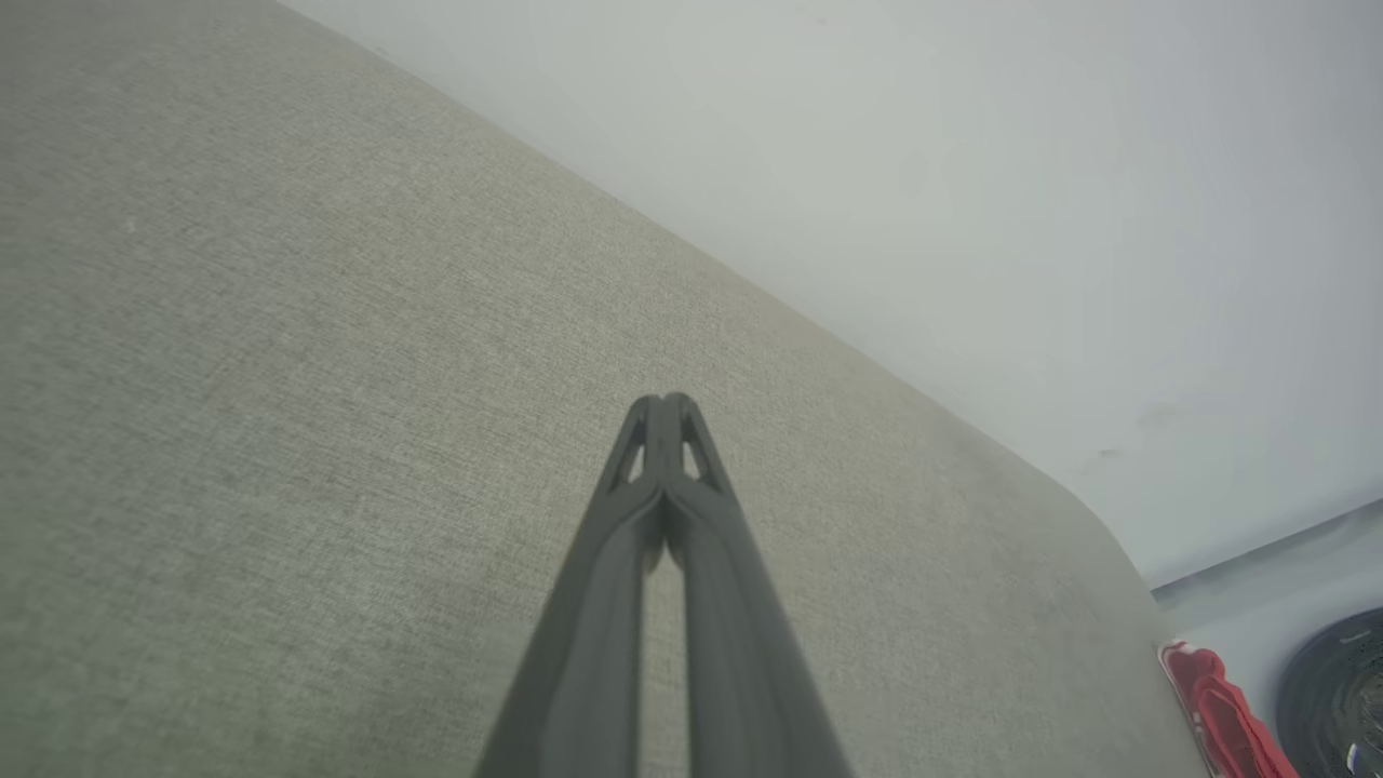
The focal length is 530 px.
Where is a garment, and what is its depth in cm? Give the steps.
Pixel: (1216, 702)
Endpoints: (1195, 736), (1247, 701)
Apparent span = √((1247 - 1195)² + (736 - 701)²) = 63 px
Real span ≈ 4.9 cm
Depth = focal length · real span / apparent span = 530 · 4.9 / 63 = 41.2 cm
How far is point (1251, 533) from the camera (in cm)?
92.6
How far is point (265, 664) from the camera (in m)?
0.14
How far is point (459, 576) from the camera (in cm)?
17.5
